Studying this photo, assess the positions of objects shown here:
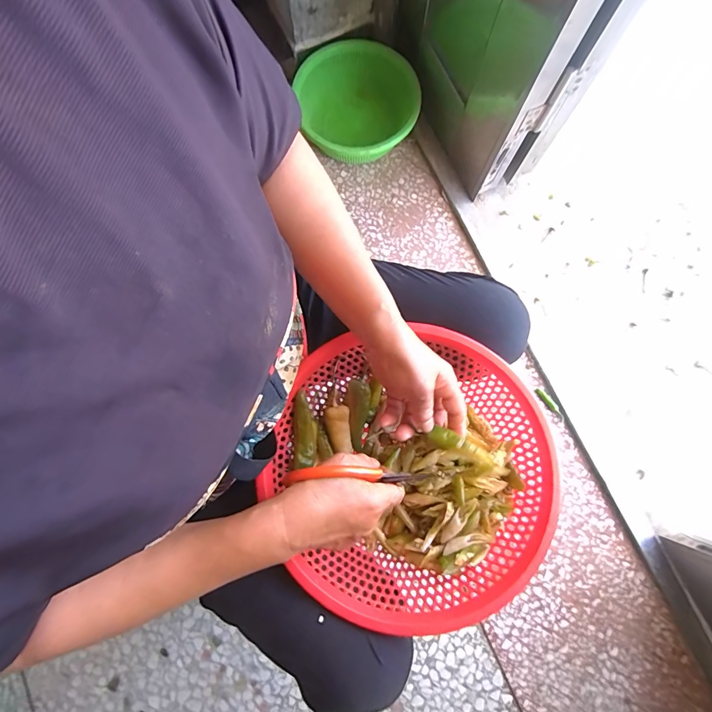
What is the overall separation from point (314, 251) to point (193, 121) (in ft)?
0.547

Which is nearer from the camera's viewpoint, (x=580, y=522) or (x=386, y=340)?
(x=386, y=340)

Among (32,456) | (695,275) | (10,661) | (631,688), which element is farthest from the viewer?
(695,275)

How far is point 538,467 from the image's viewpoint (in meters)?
0.415

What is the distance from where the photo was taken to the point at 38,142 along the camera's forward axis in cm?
15.3

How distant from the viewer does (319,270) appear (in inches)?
14.72

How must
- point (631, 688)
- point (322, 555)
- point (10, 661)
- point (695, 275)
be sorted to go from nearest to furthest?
point (10, 661)
point (322, 555)
point (631, 688)
point (695, 275)

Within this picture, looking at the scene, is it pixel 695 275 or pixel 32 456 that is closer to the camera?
pixel 32 456

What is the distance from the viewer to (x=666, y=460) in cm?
84.9

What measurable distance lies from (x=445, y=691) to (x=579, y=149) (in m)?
1.144

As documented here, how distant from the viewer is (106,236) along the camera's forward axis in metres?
0.182

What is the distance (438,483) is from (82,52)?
42.3 cm

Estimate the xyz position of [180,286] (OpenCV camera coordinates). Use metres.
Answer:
(-0.099, -0.039, 0.222)

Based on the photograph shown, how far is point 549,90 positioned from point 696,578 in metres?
0.911

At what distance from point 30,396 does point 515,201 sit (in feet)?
3.279

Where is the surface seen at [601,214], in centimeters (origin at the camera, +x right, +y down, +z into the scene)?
(58.4, -33.6, 93.7)

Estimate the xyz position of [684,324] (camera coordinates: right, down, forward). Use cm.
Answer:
(75.2, -7.2, 90.5)

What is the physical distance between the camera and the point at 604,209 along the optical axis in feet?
3.095

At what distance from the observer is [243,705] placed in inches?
29.43

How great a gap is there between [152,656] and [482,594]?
2.394 feet

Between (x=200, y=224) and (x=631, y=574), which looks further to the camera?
(x=631, y=574)

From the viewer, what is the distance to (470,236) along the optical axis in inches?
35.25

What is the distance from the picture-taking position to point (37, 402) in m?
0.179
